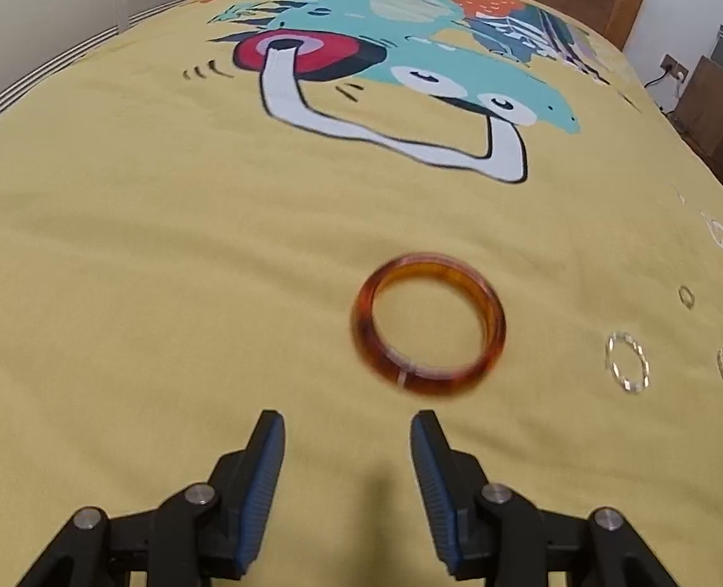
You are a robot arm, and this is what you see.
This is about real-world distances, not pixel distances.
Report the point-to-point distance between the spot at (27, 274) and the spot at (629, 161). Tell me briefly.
Straight line: 0.614 meters.
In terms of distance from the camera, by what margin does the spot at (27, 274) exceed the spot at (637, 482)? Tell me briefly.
The spot at (27, 274) is farther by 0.024 meters.
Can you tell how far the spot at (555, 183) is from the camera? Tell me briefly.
I'd estimate 0.293 meters.
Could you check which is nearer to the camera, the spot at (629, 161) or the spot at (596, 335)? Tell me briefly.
The spot at (596, 335) is closer to the camera.
